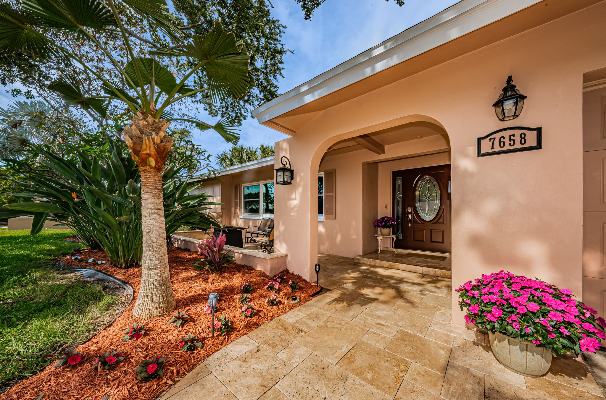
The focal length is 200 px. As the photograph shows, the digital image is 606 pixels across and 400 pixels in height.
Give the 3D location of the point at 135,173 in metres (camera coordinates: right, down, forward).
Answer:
(-2.93, -0.47, 3.59)

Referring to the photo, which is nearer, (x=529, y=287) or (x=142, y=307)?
(x=529, y=287)

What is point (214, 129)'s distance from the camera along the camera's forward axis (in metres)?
2.97

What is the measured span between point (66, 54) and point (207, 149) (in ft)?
9.45

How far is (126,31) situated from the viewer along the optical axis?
481 centimetres

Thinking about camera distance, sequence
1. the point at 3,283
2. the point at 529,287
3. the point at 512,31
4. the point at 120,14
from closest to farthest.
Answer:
the point at 529,287 < the point at 512,31 < the point at 3,283 < the point at 120,14

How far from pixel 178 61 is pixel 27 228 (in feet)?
46.2

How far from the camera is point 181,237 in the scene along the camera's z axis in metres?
5.09

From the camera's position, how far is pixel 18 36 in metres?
2.01

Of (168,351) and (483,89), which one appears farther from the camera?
(483,89)

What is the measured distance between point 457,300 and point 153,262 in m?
3.24

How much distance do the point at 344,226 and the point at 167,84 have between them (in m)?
4.63

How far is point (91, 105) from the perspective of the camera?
2789 mm

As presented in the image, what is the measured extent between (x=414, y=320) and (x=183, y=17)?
7.79 metres

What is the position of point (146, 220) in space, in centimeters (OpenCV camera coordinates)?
(-159, 21, 208)

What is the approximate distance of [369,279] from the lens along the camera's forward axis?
12.1ft

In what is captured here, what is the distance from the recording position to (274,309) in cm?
251

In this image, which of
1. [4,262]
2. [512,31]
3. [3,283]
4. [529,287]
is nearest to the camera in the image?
[529,287]

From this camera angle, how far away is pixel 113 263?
338 cm

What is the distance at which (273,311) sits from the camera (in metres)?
2.48

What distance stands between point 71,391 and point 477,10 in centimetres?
408

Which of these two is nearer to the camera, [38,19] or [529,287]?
[529,287]

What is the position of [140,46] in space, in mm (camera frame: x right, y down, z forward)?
(-4405, -4184, 5566)
